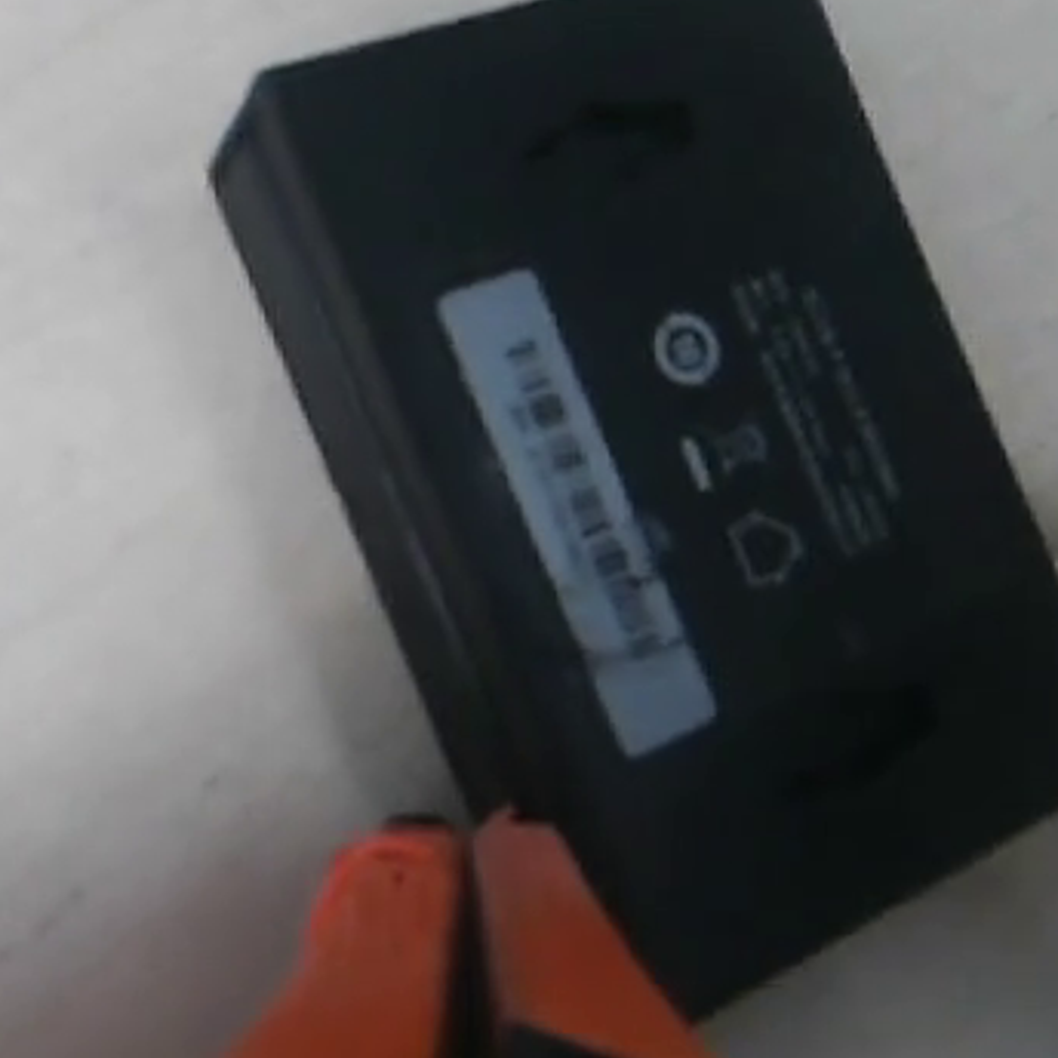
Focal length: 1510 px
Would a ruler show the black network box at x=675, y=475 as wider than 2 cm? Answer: Yes
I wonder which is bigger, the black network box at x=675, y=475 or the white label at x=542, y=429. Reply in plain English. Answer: The black network box, by longest dimension.
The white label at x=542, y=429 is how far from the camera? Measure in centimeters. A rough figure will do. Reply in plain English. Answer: About 12 cm.
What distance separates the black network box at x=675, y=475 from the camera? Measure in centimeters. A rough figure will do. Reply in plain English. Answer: Maybe 12 cm.
